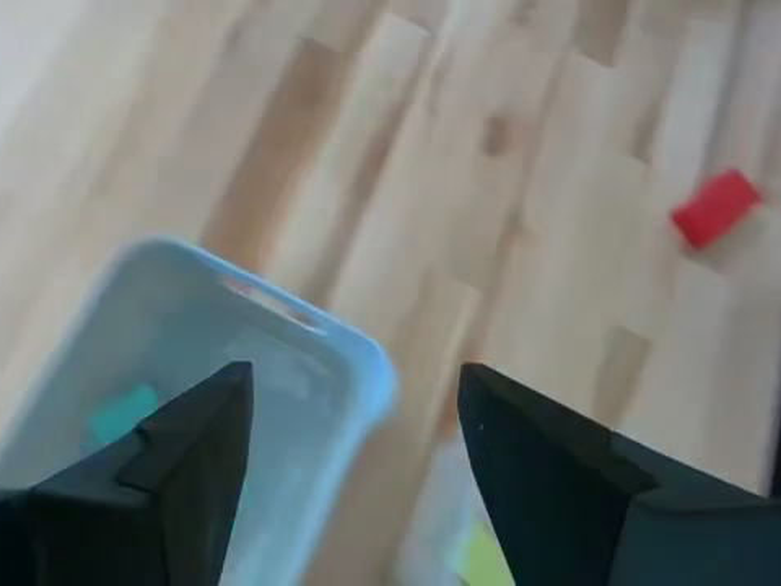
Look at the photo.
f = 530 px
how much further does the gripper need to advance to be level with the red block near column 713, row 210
26.3 centimeters from the fingertips.
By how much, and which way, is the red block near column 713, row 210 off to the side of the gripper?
Something like 26.2 centimeters right.
